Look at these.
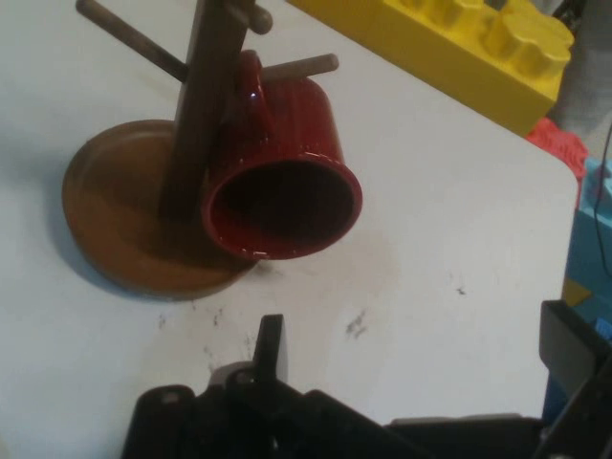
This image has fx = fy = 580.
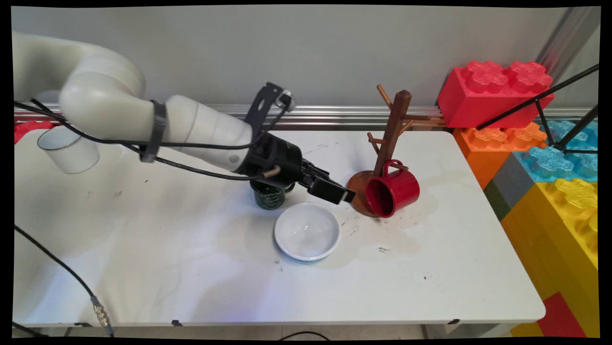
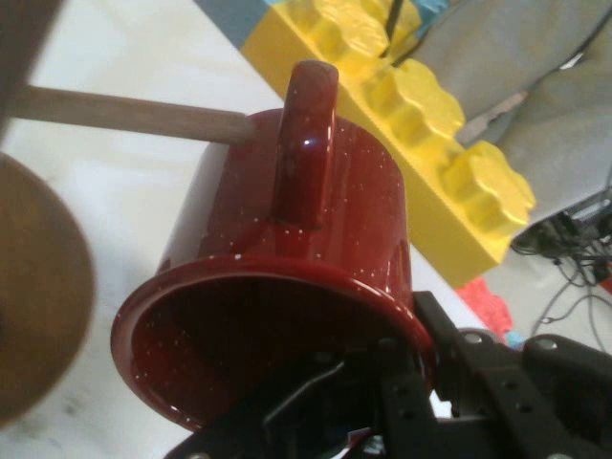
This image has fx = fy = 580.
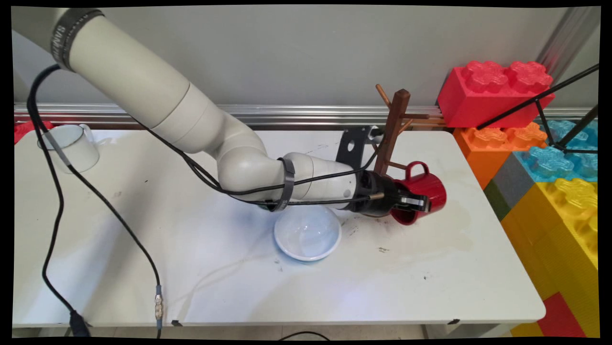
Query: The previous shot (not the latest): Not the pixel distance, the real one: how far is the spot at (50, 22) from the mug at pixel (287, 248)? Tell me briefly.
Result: The distance is about 74 millimetres.
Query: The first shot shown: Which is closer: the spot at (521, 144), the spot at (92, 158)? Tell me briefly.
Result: Closer: the spot at (92, 158)
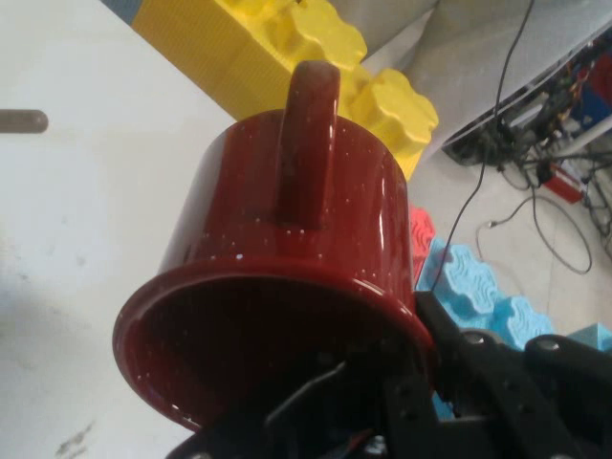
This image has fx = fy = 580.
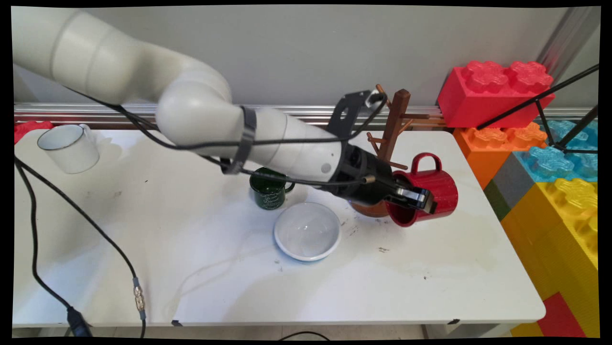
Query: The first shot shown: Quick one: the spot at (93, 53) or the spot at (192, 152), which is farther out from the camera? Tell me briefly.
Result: The spot at (93, 53), I'd say.
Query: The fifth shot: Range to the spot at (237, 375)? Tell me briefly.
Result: The depth is 200 millimetres.
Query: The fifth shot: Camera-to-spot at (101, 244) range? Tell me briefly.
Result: Close to 393 millimetres.
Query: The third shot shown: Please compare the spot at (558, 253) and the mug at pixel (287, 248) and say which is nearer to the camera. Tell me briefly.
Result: It's the mug at pixel (287, 248).
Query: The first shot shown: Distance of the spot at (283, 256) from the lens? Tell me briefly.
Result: 378 millimetres from the camera.
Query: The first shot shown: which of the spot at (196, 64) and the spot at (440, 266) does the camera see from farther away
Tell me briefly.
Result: The spot at (440, 266) is further.
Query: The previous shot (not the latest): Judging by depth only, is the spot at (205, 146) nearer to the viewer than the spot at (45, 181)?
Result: No.
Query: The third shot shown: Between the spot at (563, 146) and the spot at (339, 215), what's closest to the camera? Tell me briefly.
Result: The spot at (339, 215) is the nearer one.
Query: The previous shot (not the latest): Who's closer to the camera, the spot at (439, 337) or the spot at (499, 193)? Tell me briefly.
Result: The spot at (439, 337) is closest.
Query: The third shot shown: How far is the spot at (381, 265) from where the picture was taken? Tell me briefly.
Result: Estimated at 148 millimetres.
